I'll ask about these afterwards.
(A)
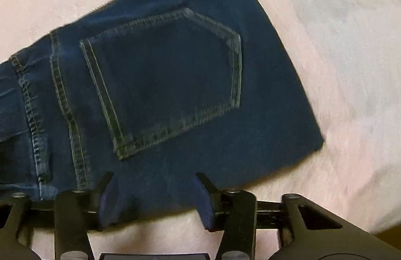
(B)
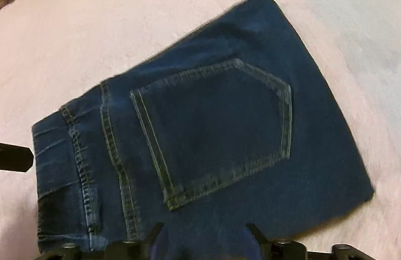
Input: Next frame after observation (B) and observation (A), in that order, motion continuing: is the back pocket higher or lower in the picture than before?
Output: higher
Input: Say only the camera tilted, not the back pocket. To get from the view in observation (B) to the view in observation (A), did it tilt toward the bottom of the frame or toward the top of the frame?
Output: toward the bottom of the frame
